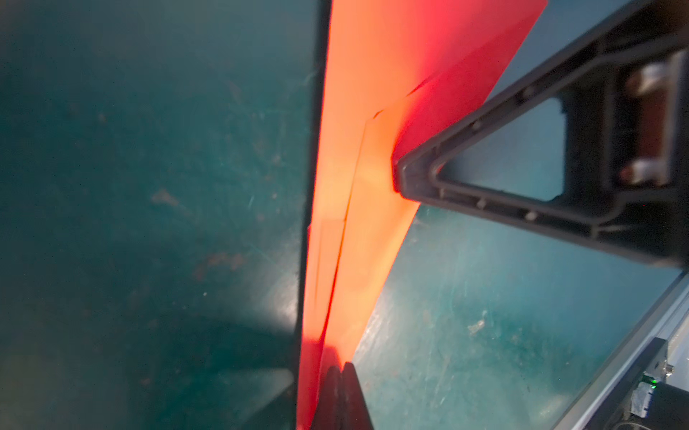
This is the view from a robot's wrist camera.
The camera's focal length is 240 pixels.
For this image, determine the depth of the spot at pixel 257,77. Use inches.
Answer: Maybe 3.2 inches.
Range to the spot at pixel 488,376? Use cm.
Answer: Maybe 15.1 centimeters.
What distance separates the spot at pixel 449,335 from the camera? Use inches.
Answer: Approximately 5.2 inches.
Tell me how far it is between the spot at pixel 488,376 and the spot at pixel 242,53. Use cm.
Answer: ~20.3 centimeters
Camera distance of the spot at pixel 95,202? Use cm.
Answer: About 6.5 centimeters from the camera.
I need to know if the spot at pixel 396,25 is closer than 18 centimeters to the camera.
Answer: yes
